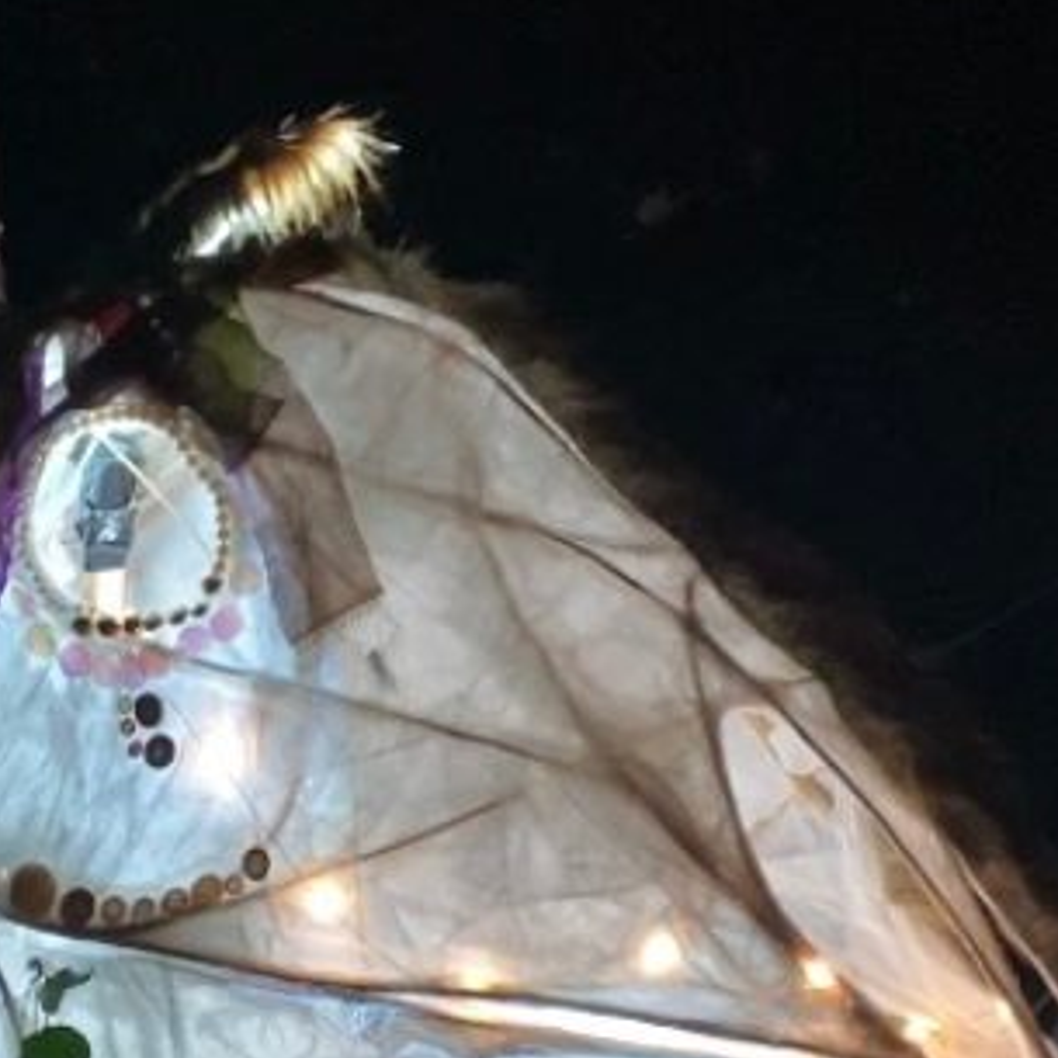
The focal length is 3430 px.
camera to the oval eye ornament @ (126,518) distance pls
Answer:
roughly 1623 mm
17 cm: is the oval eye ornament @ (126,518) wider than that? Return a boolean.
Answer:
false
